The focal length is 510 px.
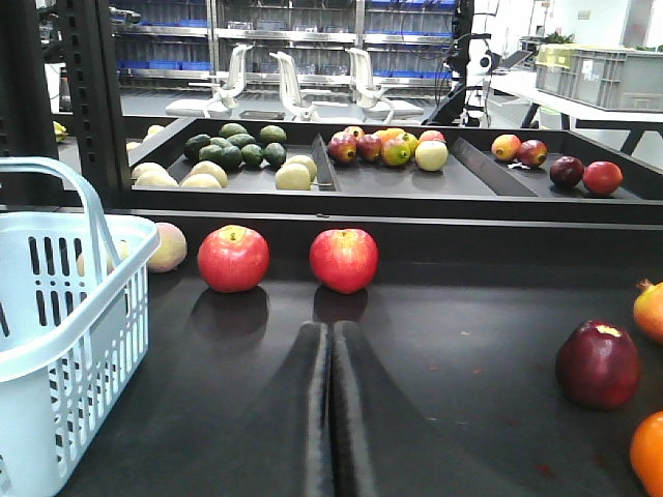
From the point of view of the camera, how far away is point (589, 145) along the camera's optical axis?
1.417 m

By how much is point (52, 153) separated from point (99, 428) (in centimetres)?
56.0

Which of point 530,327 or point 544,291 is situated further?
point 544,291

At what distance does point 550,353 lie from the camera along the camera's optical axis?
24.08 inches

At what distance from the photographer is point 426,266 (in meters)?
0.826

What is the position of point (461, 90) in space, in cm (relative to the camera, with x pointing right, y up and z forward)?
(57.4, 63.0, 224.4)

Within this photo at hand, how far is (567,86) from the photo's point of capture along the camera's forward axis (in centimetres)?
225.4

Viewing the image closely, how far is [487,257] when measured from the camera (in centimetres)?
83.4

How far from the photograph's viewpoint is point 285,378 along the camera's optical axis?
0.296ft

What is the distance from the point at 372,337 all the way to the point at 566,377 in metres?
0.218

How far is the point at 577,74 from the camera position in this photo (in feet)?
7.132

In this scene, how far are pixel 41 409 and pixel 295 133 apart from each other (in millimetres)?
1280

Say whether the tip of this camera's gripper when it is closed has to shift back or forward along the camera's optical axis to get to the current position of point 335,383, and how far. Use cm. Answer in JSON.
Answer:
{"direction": "back", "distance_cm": 2.1}

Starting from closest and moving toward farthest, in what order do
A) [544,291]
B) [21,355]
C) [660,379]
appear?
[21,355] → [660,379] → [544,291]

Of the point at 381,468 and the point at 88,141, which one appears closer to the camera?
the point at 381,468

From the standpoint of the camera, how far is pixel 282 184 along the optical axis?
1.044 metres

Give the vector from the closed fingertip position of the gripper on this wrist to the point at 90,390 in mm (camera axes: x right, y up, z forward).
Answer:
(-199, -100, 311)

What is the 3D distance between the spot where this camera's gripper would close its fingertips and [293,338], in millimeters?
516

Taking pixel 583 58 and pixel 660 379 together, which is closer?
pixel 660 379

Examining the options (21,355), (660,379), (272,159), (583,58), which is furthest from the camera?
(583,58)

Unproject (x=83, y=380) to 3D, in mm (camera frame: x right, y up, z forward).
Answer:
(-196, -116, 413)

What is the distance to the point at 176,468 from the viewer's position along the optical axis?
437 millimetres

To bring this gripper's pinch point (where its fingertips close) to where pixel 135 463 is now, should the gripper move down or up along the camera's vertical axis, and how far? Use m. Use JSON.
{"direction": "down", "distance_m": 0.165}

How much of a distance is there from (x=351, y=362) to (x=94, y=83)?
79.8 cm

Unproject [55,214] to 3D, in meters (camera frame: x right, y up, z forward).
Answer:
(-0.300, 0.022, 0.567)

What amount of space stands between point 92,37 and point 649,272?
0.923 m

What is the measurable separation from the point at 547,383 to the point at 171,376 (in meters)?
0.404
